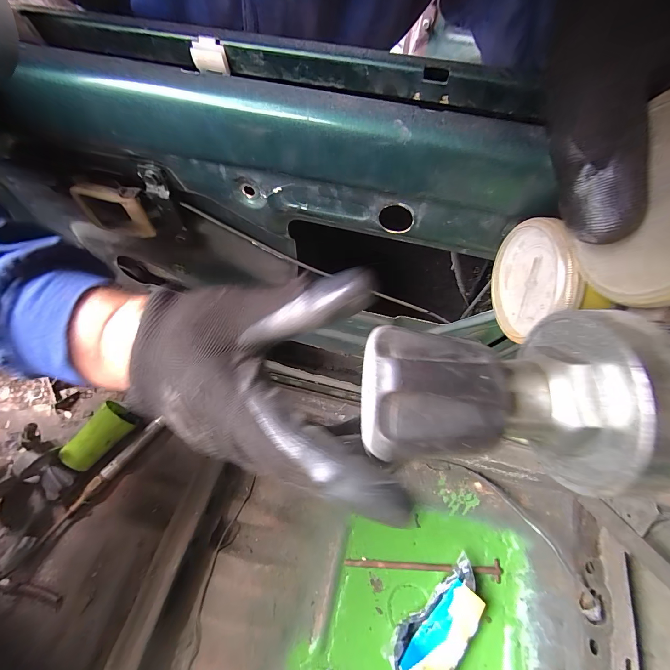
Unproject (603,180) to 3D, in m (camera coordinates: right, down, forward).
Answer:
(0.095, -0.054, 0.112)

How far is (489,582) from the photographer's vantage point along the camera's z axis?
2.072 ft

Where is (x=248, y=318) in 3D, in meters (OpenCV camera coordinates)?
(-0.044, -0.008, 0.162)

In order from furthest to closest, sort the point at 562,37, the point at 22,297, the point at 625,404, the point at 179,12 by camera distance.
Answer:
1. the point at 179,12
2. the point at 22,297
3. the point at 562,37
4. the point at 625,404

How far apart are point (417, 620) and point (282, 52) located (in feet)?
2.70

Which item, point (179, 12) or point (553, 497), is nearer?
point (179, 12)

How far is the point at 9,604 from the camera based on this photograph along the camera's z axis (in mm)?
547

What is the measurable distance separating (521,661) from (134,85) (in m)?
0.94

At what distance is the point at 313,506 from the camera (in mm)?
638

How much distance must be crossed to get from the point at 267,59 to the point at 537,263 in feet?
0.65

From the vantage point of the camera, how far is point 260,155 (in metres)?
0.19

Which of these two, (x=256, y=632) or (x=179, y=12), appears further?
(x=256, y=632)

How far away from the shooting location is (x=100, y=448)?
628mm

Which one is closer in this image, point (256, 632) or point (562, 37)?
point (562, 37)

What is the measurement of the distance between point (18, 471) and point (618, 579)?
1064 mm

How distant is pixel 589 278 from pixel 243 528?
678 millimetres

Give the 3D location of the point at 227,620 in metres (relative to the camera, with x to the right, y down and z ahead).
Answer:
(-0.186, 0.491, 0.547)

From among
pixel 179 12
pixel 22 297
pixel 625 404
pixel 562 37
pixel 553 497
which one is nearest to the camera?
pixel 625 404

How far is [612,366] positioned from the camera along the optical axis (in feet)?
0.36

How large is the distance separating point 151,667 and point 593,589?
751 millimetres

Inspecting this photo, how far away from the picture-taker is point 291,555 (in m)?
0.60

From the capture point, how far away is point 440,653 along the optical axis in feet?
1.80

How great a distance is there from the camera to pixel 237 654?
53.3 cm
